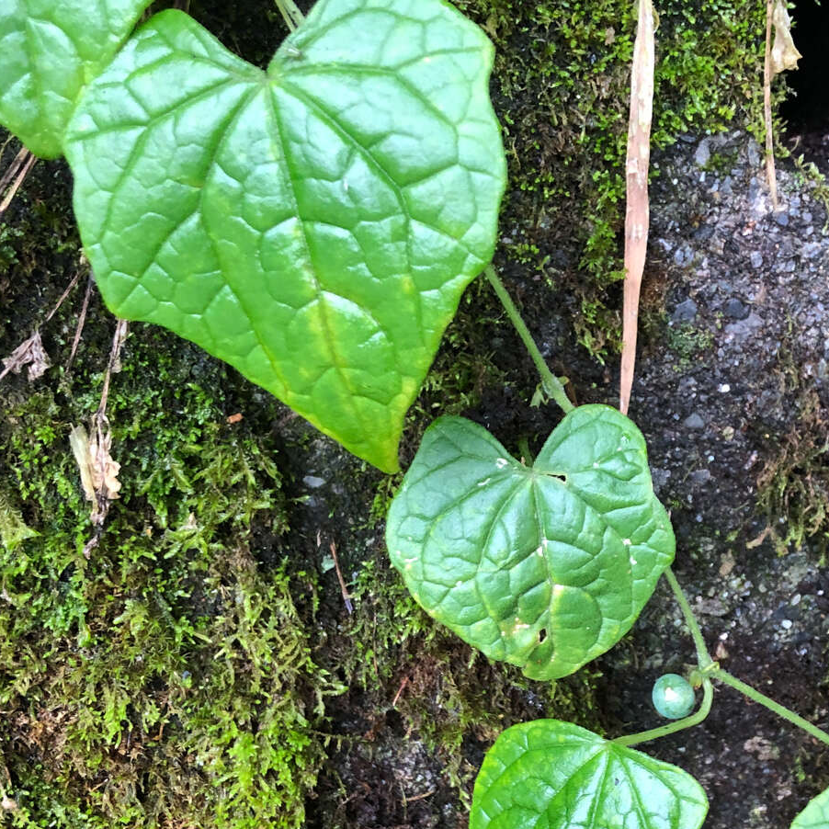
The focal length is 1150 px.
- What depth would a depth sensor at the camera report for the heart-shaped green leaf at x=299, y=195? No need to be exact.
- 18cm.
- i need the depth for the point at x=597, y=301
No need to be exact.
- 24cm.
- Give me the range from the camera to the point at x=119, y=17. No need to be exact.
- 17cm.
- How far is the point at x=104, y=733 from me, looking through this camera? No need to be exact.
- 24cm.
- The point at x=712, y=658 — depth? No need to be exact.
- 26cm.
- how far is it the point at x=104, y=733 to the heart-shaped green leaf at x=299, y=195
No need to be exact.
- 13cm.
